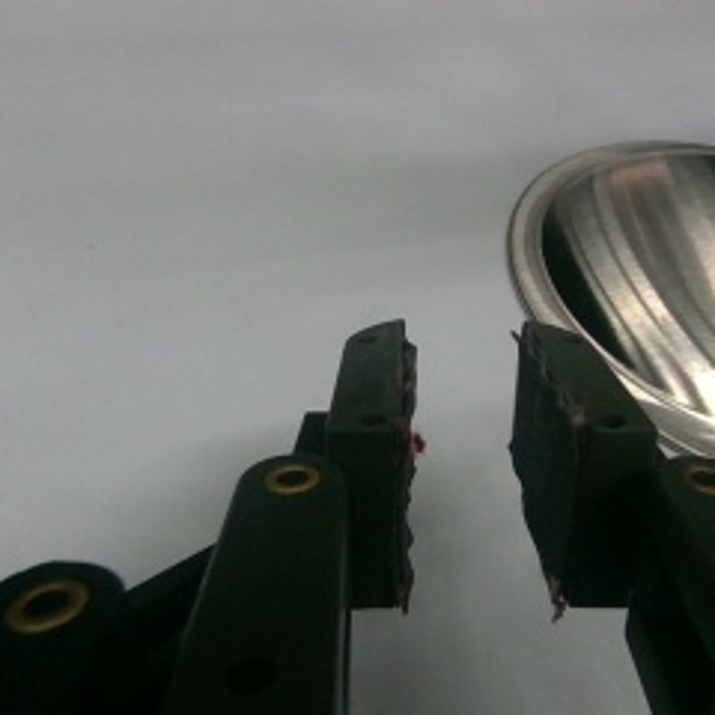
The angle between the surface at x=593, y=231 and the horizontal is 2 degrees.
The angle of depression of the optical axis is 48 degrees.
